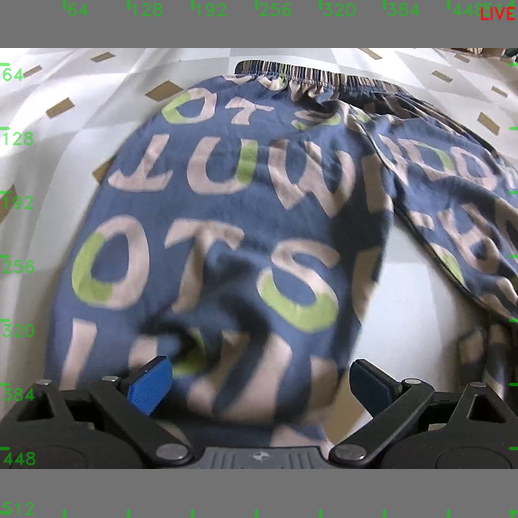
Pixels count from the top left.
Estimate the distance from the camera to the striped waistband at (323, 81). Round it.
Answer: That's 33 cm.
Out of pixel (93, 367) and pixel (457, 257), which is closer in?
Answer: Pixel (93, 367) is nearer the lens.
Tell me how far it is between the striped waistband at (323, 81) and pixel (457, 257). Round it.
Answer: ~26 cm
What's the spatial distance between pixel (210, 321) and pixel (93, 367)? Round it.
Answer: 9 cm
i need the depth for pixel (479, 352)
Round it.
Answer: Close to 18 cm.
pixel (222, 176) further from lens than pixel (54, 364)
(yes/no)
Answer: yes
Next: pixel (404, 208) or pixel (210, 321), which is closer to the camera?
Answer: That's pixel (210, 321).
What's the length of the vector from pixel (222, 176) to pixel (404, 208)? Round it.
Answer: It's about 15 cm.
